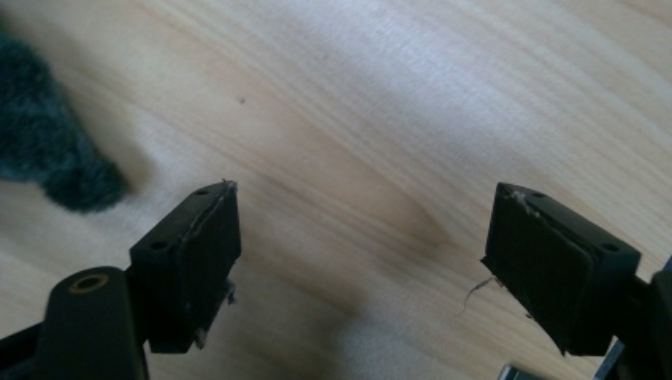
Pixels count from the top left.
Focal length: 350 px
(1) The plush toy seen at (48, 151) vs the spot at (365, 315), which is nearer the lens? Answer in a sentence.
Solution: In this photo, of the plush toy seen at (48, 151) and the spot at (365, 315), the one closer to the camera is the plush toy seen at (48, 151).
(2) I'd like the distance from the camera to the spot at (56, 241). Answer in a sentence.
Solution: The spot at (56, 241) appears at a camera distance of 104mm.
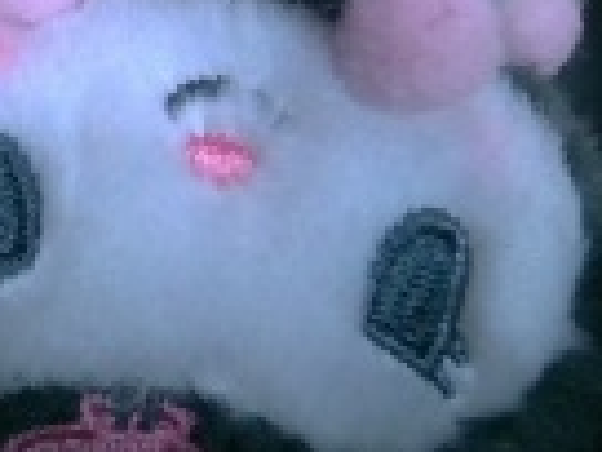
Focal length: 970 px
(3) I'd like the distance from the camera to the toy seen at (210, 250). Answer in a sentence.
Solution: The toy seen at (210, 250) appears at a camera distance of 61mm.
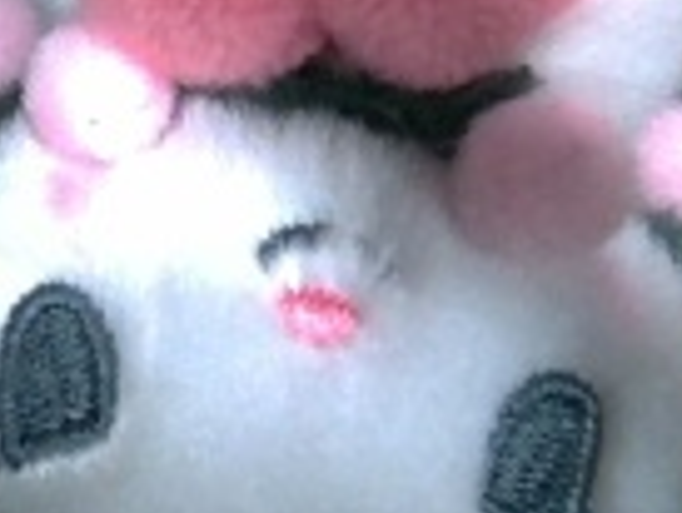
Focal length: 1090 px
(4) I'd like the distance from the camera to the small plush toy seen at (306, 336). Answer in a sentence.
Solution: The small plush toy seen at (306, 336) appears at a camera distance of 58mm.
